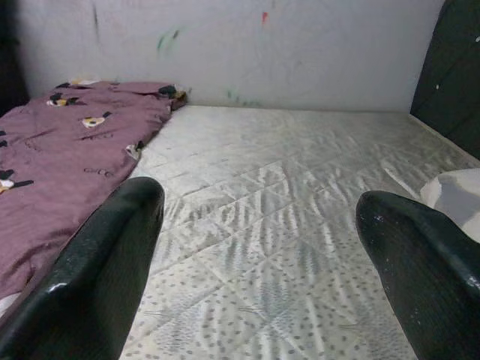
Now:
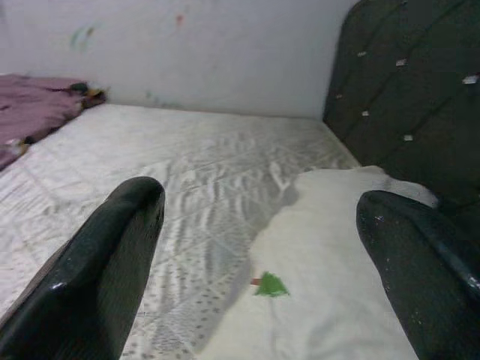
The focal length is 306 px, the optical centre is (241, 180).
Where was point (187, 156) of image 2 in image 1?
[295, 156]
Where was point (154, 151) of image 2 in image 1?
[260, 152]
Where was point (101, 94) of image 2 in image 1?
[184, 95]
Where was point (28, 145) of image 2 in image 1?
[140, 150]
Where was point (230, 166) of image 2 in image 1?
[343, 165]
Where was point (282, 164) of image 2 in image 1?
[393, 162]
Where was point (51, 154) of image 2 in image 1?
[164, 158]
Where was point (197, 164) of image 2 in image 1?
[309, 164]
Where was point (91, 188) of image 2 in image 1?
[221, 193]
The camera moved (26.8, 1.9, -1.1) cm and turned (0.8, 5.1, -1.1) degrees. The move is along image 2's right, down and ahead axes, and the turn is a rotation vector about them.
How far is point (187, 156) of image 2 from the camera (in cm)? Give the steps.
In image 1: (295, 156)
Lens distortion: small
Corrected for the turn = (295, 156) rotated by (-0.8, -5.1, 1.1) degrees = (268, 161)
Disparity in x = 268 - 187 = 81 px
Pixels from centre = 268 - 241 = 27 px
Depth = (focal length × move right - pixels from centre × move ahead) / disparity = (306 × 26.8 - 27 × (-1.1)) / 81 = (8200.8 - (-29.7)) / 81 = 8230.5 / 81 = 101.6 cm
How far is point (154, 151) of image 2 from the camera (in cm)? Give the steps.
In image 1: (260, 152)
Lens distortion: small
Corrected for the turn = (260, 152) rotated by (-0.8, -5.1, 1.1) degrees = (233, 156)
Disparity in x = 233 - 154 = 79 px
Pixels from centre = 233 - 241 = -8 px
Depth = (focal length × move right - pixels from centre × move ahead) / disparity = (306 × 26.8 - (-8) × (-1.1)) / 79 = (8200.8 - 8.8) / 79 = 8192 / 79 = 103.7 cm
